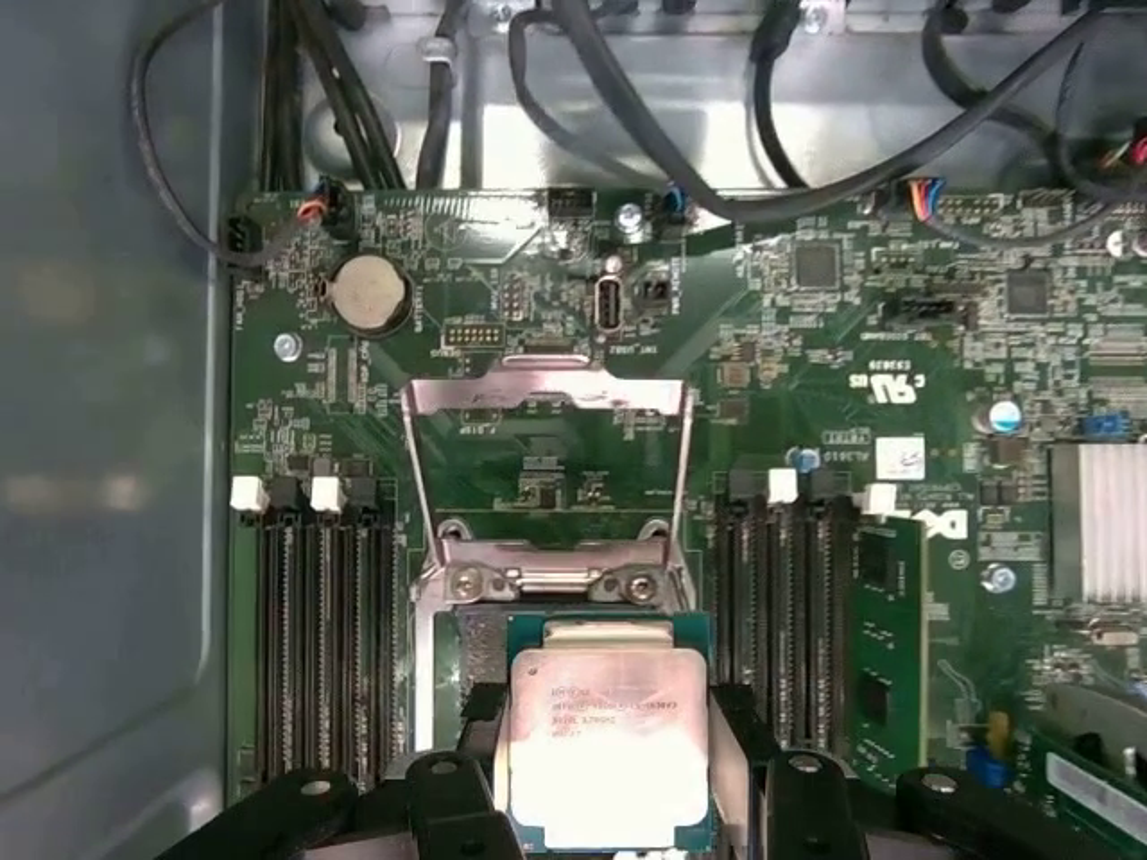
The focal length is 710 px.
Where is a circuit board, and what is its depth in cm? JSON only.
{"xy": [862, 353], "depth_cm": 19.4}
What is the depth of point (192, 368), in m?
0.18
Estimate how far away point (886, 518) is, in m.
0.17
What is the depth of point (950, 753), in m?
0.19
